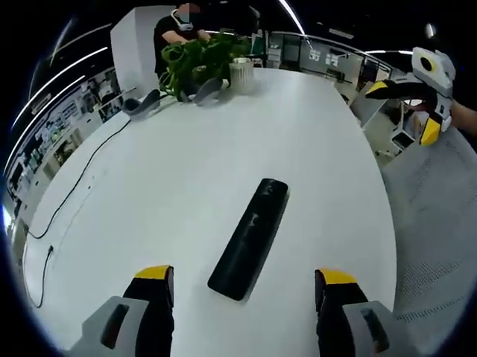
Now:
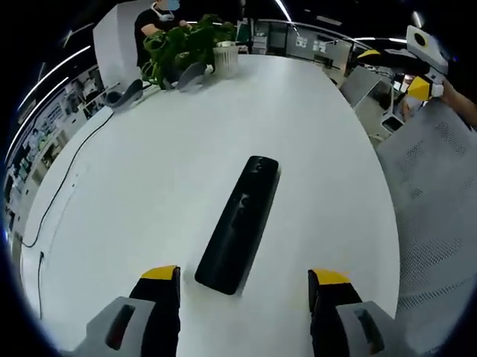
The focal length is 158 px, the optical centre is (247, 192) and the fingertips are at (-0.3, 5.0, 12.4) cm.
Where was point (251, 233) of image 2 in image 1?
[260, 248]
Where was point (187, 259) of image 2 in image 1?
[201, 267]
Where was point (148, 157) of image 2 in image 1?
[166, 169]
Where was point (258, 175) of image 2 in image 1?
[269, 197]
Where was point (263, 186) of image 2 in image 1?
[273, 207]
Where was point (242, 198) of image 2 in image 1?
[253, 218]
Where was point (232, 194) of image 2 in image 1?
[245, 213]
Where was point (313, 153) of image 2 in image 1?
[321, 175]
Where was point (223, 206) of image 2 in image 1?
[237, 223]
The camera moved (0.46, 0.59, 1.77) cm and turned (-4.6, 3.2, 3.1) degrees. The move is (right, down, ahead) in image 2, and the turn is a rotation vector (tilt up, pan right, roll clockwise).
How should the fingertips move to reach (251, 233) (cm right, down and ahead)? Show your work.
Match in image 1: (260, 248)
Lens distortion: small
Without the rotation = (260, 248) rotated by (4.6, -3.2, -3.1) degrees = (254, 233)
Shift in x = 254 − 251 = 3 px, too small to triangulate
Depth by eye ≈ 13.8 cm
Right of the camera = (x − centre x) × depth ÷ focal length = (251 − 247) × 13.8 ÷ 158 = 0.3 cm
Down from the camera = (y − centre y) × depth ÷ focal length = (233 − 192) × 13.8 ÷ 158 = 3.6 cm
Offset = (right, down, depth) − fingertips = (0.3, 3.6, 13.8) − (-0.3, 5.0, 12.4) = (0.6, -1.4, 1.4) cm
Between the fingers? maybe
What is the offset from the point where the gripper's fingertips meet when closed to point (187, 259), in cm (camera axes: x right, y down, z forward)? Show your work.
Match in image 1: (201, 267)
Lens distortion: too large to triangulate
Depth by eye ≈ 13.3 cm
Right of the camera ≈ -5.7 cm
Down from the camera ≈ 6.4 cm
Offset = (right, down, depth) − fingertips = (-5.7, 6.4, 13.3) − (-0.3, 5.0, 12.4) = (-5.4, 1.4, 0.9) cm
Between the fingers? no
